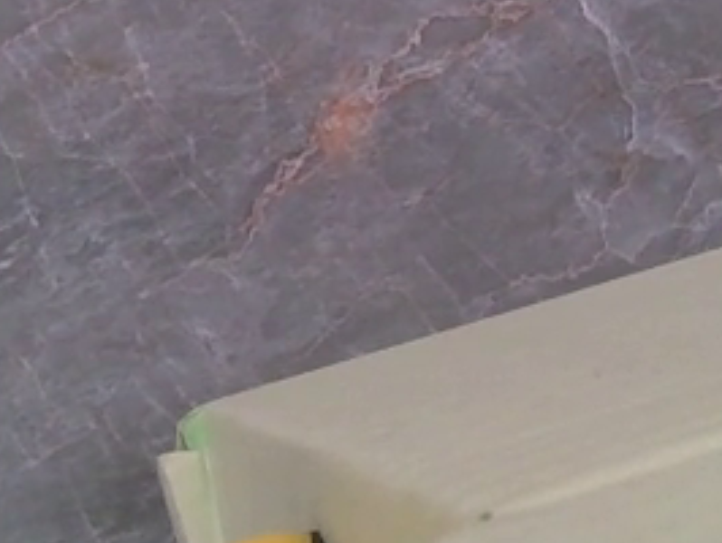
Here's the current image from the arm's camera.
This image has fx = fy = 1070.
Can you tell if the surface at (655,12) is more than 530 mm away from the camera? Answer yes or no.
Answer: no
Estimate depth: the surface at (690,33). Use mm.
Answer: About 234 mm.
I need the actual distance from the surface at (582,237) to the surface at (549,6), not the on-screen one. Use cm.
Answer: The distance is about 5.2 cm.
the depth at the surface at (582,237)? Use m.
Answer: Around 0.218 m.
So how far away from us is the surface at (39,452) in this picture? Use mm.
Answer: About 188 mm.
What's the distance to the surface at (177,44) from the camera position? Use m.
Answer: It's 0.211 m away.
